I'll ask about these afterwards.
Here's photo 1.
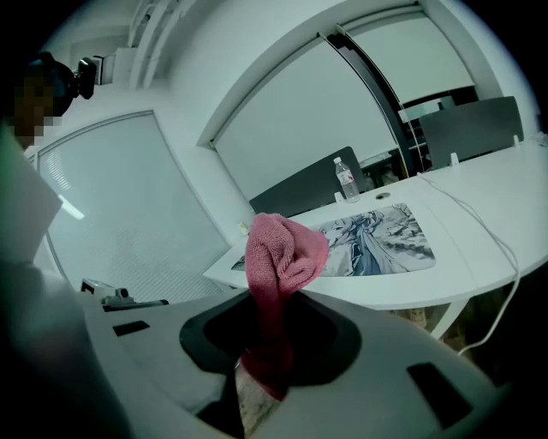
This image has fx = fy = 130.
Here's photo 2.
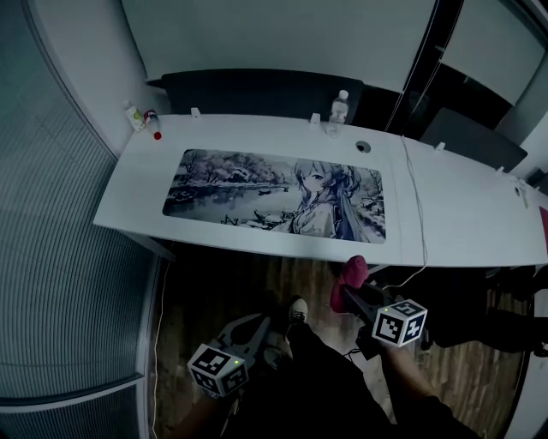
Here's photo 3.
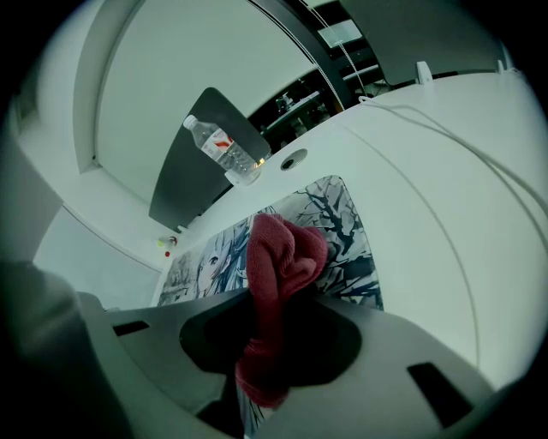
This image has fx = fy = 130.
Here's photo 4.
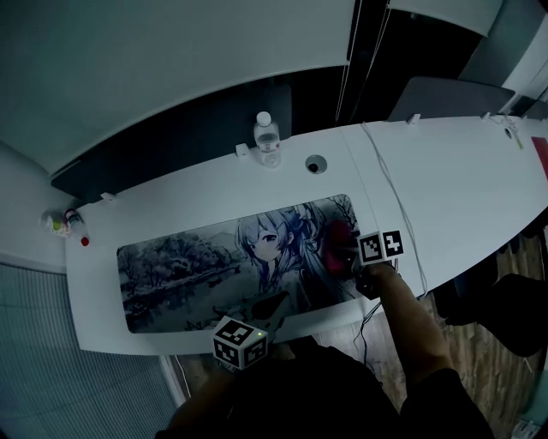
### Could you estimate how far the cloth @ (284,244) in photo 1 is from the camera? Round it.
About 4 inches.

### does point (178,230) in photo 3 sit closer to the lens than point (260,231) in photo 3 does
No.

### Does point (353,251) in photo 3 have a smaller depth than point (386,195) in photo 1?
Yes.

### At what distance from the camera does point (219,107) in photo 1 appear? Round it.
About 30 inches.

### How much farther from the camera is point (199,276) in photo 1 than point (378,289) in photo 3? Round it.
31 inches.

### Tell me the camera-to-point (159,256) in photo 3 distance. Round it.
About 30 inches.

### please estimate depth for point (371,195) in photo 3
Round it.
About 4 inches.

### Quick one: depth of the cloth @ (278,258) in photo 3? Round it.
About 4 inches.

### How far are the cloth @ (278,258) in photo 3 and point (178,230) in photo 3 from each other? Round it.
About 34 inches.

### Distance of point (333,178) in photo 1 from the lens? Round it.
About 25 inches.

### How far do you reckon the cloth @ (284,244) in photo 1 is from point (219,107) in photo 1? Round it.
About 47 inches.

